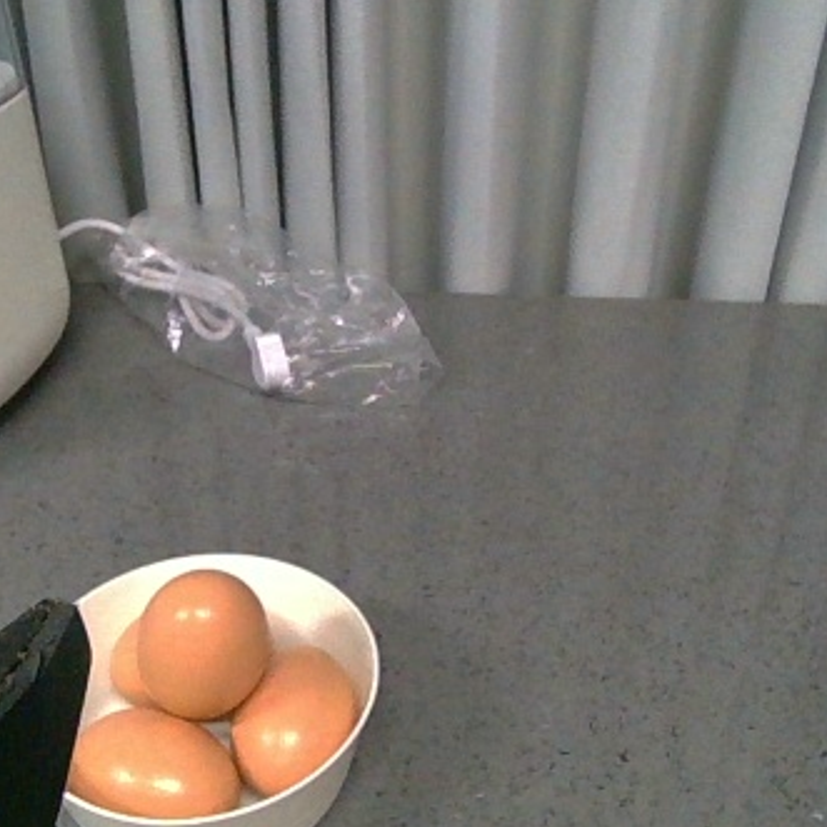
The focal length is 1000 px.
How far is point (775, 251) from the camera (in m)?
0.722
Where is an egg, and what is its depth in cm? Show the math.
Position in the image: (143, 760)
Endpoints: (153, 710), (153, 818)
Size in the image = 818 − 710 = 108 px
True size ≈ 3.5 cm
Depth = focal length × true size ÷ size in the image = 1000 × 3.5 ÷ 108 = 32.4 cm
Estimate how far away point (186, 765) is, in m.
0.308
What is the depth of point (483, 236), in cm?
72.1
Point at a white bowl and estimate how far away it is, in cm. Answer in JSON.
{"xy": [308, 610], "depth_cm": 37.6}
